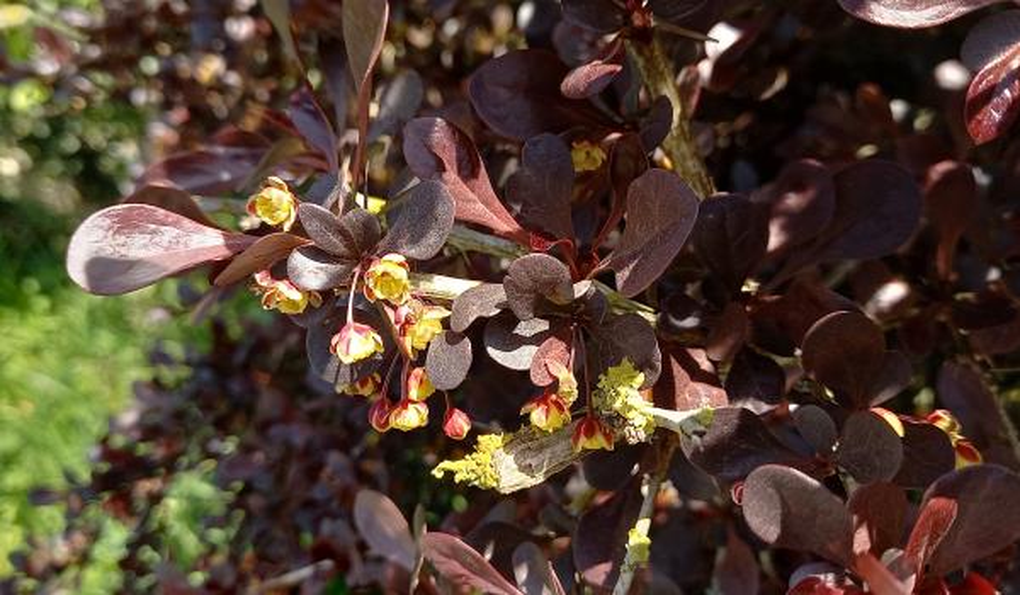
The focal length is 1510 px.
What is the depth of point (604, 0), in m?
0.20
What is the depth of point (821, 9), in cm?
25.6
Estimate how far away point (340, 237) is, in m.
0.18
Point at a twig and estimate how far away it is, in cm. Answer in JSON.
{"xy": [680, 116], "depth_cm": 22.2}
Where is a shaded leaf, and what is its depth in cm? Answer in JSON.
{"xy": [143, 247], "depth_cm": 17.6}
